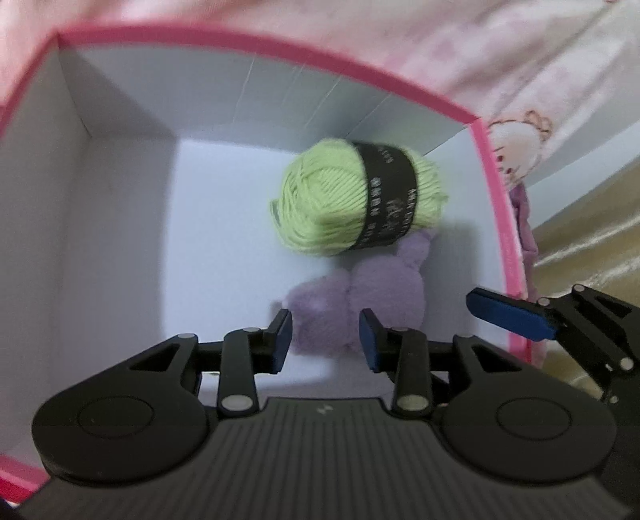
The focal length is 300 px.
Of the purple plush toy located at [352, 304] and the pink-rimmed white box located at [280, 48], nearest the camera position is the pink-rimmed white box.
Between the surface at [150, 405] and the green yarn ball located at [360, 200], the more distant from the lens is the green yarn ball located at [360, 200].
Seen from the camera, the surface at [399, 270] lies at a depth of 184 millimetres.
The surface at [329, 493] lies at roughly 36 millimetres from the camera.
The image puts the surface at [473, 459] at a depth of 39 millimetres.
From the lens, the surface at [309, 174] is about 154 millimetres away.
